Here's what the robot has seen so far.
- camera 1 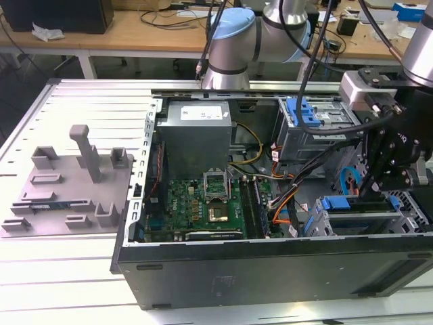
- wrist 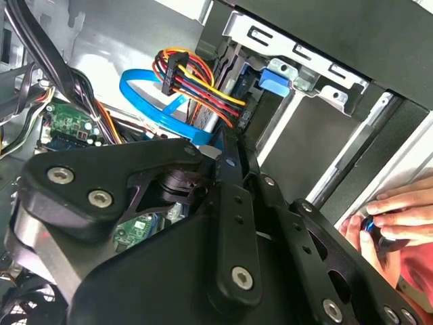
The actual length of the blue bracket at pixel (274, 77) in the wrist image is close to 1.7 centimetres.
